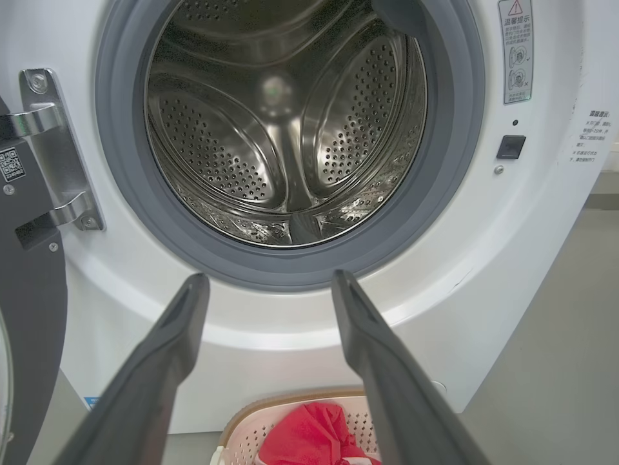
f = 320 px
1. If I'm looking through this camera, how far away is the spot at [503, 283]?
About 351 millimeters.
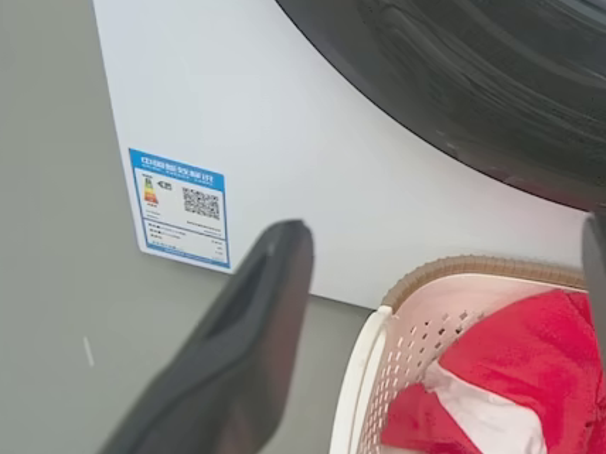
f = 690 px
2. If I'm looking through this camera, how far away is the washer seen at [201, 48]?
About 402 millimeters.
